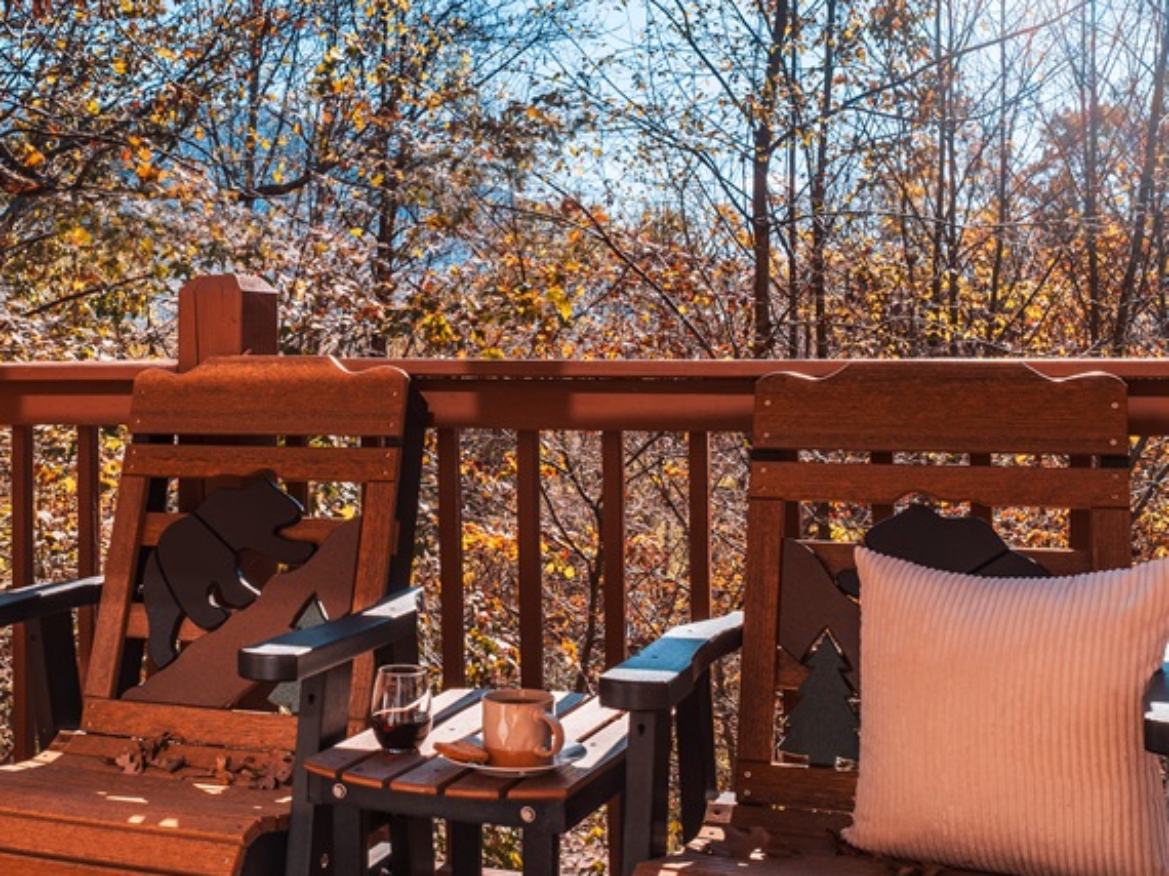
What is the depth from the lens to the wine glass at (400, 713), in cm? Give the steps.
Opposite edges: (400, 663), (400, 752)
Actual span parallel to the image plane: about 12.9 cm
Span in pixels = 752 - 663 = 89 px
Focal length: about 1570 px
Distance from the camera = focal length * actual span / span in pixels = 1570 * 12.9 / 89 = 227.6 cm
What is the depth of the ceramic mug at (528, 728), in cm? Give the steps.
Opposite edges: (481, 730), (563, 730)
Actual span parallel to the image plane: about 11.4 cm
Span in pixels = 563 - 481 = 82 px
Distance from the camera = focal length * actual span / span in pixels = 1570 * 11.4 / 82 = 218.3 cm
